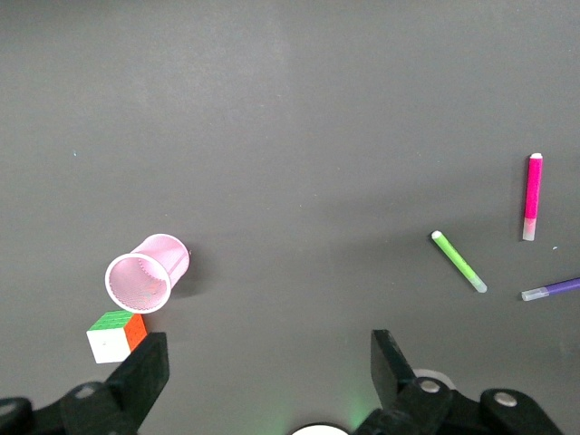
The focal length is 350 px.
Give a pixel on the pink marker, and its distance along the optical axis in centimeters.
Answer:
[532, 195], 51.3 centimeters

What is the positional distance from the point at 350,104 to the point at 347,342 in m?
0.387

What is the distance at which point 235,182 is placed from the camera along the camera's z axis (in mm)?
531

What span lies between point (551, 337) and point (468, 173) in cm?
32.6

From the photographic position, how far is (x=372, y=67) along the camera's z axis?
479 millimetres

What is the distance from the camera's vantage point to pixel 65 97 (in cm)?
50.3

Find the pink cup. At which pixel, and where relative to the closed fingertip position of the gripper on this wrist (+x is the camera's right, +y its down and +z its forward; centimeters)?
[145, 272], offset (-22.0, 1.7, 38.2)

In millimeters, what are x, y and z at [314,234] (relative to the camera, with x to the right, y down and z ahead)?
(34, 20, 549)

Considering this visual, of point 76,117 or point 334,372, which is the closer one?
point 76,117

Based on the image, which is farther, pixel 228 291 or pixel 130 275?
pixel 228 291

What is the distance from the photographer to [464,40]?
46.5 cm

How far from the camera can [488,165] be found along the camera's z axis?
510mm

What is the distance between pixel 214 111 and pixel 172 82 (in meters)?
0.070

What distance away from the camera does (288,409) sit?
2.114 ft

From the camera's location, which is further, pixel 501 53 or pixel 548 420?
pixel 501 53

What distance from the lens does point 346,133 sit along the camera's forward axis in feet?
1.656

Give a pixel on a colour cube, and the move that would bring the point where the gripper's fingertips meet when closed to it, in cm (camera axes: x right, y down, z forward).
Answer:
(116,333), offset (-26.4, 11.3, 37.9)

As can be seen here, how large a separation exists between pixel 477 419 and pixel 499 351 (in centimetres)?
60.5

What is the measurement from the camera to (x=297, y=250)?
55.8 cm

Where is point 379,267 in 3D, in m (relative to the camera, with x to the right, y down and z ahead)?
(0.138, 0.074, 0.561)
